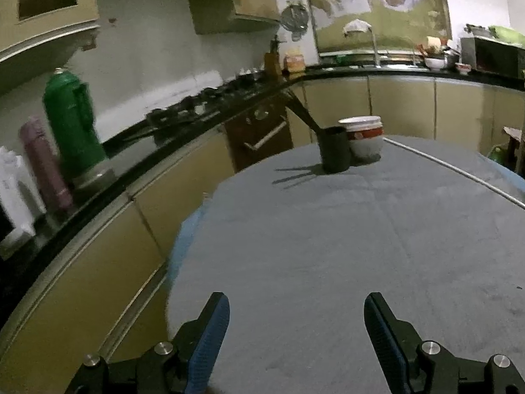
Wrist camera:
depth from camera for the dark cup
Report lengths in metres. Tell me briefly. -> About 0.603 m from the camera.
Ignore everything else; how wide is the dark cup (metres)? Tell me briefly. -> Maybe 0.074 m.
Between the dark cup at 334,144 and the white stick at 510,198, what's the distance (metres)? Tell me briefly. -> Roughly 0.449 m.
